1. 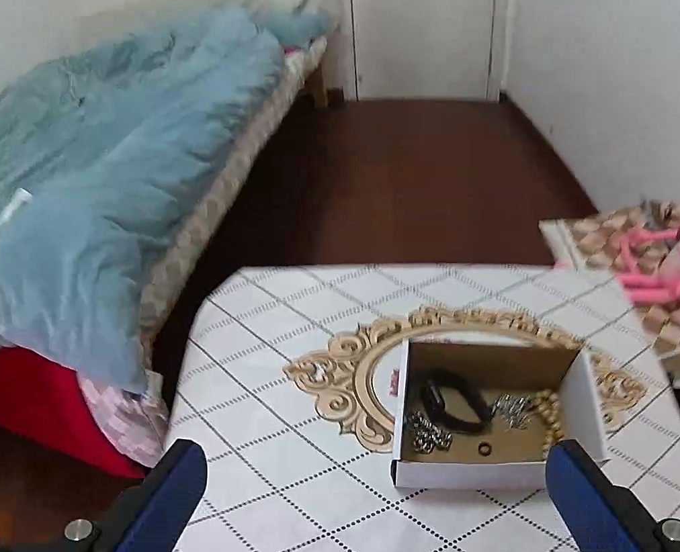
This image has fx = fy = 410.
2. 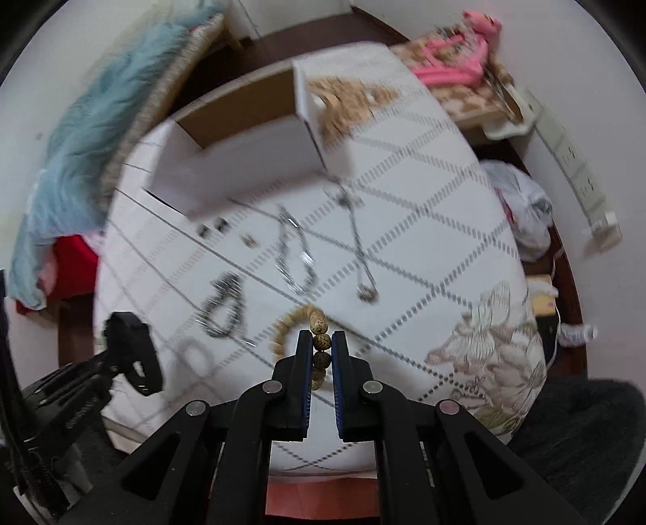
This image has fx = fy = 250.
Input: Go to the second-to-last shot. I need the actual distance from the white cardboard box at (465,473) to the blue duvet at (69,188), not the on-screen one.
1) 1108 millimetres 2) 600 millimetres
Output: 2
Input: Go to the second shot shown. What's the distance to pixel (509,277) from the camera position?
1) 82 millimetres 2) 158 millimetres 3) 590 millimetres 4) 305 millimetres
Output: 2
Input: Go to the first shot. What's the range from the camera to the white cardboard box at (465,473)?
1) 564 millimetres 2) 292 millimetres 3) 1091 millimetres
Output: 2
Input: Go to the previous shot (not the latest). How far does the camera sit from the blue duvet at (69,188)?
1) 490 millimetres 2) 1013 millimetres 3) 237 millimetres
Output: 1
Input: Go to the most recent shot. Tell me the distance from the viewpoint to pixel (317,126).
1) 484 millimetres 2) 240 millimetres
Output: 2
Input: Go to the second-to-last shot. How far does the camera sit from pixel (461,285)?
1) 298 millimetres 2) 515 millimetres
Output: 2
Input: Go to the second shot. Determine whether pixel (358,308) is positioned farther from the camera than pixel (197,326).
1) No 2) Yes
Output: 1
